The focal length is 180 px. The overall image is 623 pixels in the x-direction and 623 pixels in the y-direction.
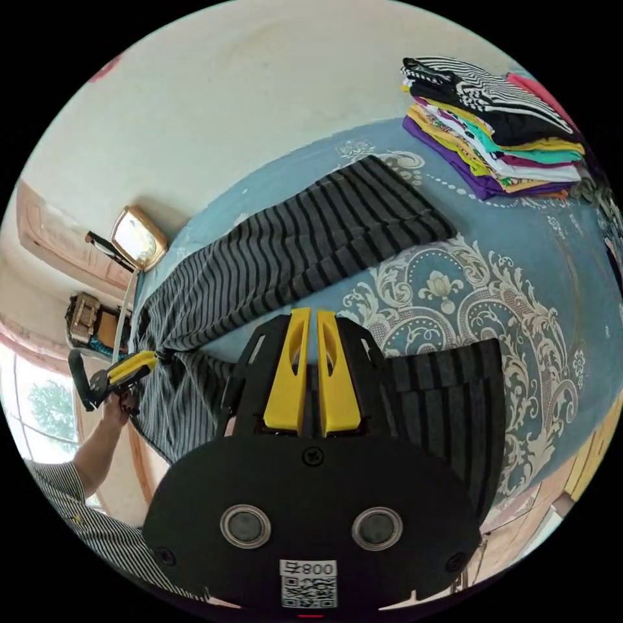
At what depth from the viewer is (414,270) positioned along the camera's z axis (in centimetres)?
24.0

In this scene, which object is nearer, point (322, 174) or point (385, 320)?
point (385, 320)

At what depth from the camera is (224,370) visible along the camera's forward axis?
0.32 meters

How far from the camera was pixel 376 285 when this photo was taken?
0.26 m

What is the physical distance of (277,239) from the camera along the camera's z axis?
0.36m

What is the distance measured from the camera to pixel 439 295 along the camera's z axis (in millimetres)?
215

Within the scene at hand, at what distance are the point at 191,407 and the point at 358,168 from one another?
69.6cm

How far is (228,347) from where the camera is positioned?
355 mm

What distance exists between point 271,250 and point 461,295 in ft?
1.14

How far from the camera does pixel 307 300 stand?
0.994ft

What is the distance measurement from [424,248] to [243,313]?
0.34 metres

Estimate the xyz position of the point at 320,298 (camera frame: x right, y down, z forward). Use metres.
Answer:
(0.009, -0.031, 0.295)

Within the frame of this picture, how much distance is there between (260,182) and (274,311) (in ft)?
1.72

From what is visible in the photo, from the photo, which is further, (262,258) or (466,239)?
(262,258)

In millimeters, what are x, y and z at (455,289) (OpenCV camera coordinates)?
(196, -39, 207)

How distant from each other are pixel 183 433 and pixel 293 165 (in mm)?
864

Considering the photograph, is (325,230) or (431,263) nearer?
(431,263)

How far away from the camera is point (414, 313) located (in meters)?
0.23

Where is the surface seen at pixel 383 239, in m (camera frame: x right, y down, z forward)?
(0.100, -0.113, 0.241)

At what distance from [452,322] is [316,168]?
52.3 centimetres

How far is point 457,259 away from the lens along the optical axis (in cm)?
21.2
